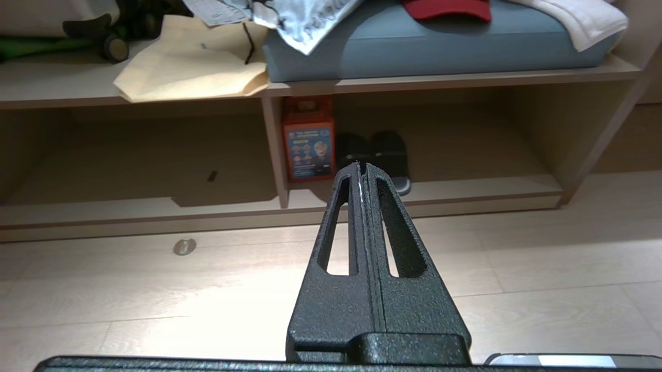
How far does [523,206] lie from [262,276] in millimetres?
762

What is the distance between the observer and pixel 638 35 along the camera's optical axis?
70.6cm

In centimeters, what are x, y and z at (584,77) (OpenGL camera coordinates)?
(53.6, 23.7, -70.9)

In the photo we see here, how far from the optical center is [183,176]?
101.3cm

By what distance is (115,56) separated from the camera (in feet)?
2.480

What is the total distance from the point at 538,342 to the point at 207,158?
1009mm

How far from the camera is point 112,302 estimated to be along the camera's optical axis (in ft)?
2.638

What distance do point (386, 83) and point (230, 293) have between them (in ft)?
1.986

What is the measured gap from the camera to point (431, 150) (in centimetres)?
108.9

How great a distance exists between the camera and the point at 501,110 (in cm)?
123.1

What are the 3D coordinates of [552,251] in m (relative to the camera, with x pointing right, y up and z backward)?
(0.586, -0.165, -0.890)

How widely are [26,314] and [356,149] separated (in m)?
0.934

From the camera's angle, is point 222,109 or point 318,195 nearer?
point 318,195

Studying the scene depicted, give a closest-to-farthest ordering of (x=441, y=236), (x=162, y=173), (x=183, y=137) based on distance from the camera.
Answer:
(x=441, y=236) → (x=162, y=173) → (x=183, y=137)

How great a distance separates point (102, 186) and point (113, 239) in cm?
17.2

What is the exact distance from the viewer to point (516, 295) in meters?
0.803

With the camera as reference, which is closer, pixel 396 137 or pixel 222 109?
pixel 396 137

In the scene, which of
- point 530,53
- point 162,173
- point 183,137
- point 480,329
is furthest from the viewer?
point 183,137

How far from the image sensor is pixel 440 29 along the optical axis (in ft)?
2.149

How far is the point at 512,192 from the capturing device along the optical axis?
94.7cm

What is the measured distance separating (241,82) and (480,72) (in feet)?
1.606

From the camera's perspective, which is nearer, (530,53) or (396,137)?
(530,53)

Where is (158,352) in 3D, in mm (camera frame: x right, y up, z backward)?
(-365, -343, -700)
